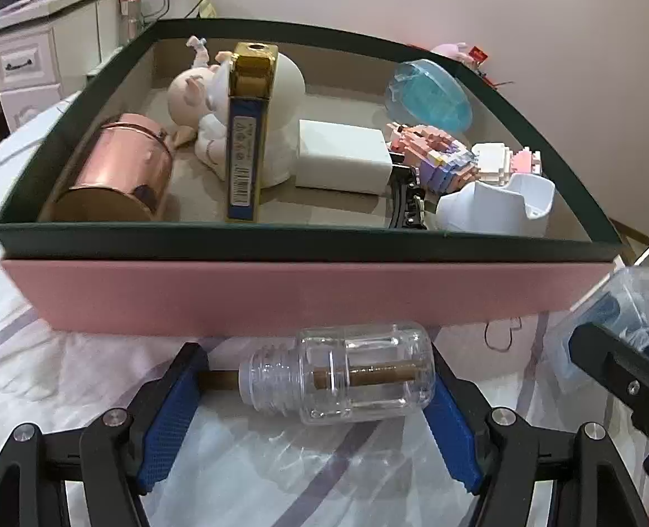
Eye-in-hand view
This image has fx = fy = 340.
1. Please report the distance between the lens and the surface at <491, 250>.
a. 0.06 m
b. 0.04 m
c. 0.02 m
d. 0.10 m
d
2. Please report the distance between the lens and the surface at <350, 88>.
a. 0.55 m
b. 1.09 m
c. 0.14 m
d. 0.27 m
d
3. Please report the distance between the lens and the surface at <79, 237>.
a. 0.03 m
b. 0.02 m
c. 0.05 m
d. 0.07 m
d
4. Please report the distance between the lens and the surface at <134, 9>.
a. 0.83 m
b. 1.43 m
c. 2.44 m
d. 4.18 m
a
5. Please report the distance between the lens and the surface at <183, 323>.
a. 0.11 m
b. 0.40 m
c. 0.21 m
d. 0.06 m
a
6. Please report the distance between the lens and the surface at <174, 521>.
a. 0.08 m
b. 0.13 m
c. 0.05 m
a
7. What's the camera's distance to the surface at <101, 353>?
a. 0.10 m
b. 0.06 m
a
